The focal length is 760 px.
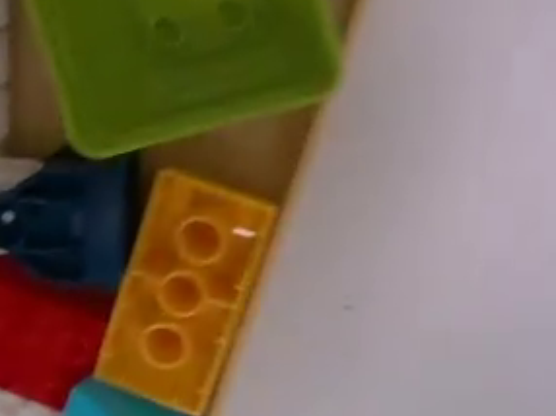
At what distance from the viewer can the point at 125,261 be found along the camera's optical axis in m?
0.201

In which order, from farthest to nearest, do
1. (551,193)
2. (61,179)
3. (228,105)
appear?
(551,193)
(61,179)
(228,105)

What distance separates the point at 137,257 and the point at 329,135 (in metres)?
0.064

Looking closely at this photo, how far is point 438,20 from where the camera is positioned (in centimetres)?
20.5

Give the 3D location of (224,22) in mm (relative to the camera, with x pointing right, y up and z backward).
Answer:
(-13, 46, -182)

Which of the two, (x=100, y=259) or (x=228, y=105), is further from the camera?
(x=100, y=259)

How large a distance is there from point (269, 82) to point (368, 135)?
49 mm

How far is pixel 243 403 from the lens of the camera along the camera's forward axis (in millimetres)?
242

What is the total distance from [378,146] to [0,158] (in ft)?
0.341

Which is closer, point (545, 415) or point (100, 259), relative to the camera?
point (100, 259)

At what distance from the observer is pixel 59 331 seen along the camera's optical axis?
0.696 feet

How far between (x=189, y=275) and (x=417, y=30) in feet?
0.297

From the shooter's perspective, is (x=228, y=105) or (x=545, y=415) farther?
(x=545, y=415)

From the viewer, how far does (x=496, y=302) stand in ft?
0.744

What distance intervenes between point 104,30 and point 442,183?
10.3 cm

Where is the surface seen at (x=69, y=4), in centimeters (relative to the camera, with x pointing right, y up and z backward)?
(-4.8, 4.7, -16.9)

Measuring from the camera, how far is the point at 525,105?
0.690ft

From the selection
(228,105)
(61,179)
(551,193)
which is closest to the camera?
(228,105)

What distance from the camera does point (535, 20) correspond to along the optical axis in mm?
204

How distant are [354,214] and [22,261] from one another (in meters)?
0.093

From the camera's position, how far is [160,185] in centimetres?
19.9

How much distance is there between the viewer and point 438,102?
212 millimetres

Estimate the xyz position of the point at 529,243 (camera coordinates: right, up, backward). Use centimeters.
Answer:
(7.0, -0.9, -22.1)
